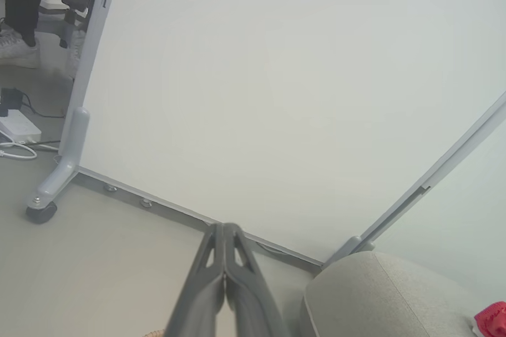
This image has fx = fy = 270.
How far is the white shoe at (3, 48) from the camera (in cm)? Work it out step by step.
Actual span ≈ 12.5 cm
Edge pixels: (2, 64), (5, 35)
Span in the image = √((5 - 2)² + (64 - 35)²) = 29 px
Distance from the camera = focal length · actual span / span in the image = 270 · 12.5 / 29 = 116.4 cm
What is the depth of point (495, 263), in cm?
108.2
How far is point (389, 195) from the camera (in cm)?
85.5
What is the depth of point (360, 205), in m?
0.88
